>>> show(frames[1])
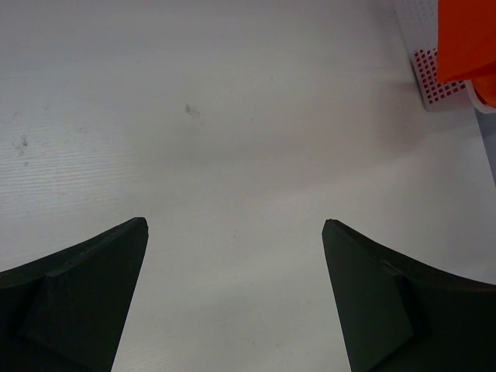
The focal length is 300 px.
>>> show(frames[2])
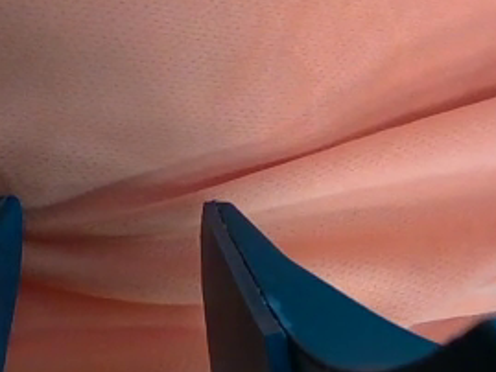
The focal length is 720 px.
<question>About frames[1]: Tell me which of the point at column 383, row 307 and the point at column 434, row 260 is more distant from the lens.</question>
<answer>The point at column 434, row 260, by depth.</answer>
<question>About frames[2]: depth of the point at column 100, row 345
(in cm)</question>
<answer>That's 15.9 centimetres.</answer>
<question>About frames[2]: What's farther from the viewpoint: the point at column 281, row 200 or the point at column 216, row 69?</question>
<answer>I'd go with the point at column 281, row 200.</answer>
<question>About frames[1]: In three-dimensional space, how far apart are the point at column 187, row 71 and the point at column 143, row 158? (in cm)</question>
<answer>That's roughly 13.8 centimetres.</answer>
